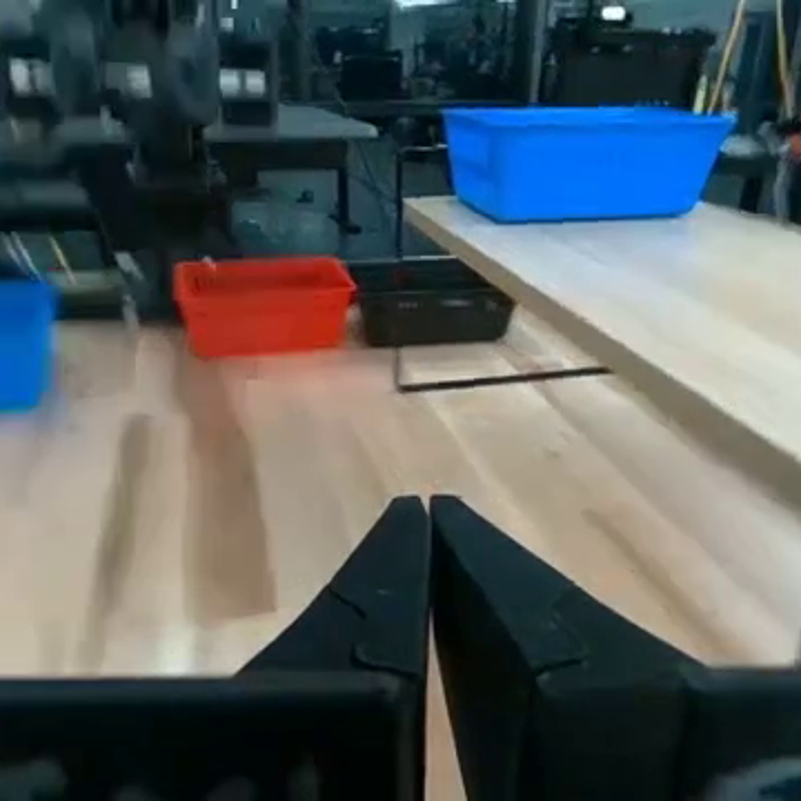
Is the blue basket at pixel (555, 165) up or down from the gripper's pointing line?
up
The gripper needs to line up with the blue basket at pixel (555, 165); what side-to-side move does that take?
10.2 cm right
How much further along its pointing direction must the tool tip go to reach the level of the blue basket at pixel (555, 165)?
35.0 cm
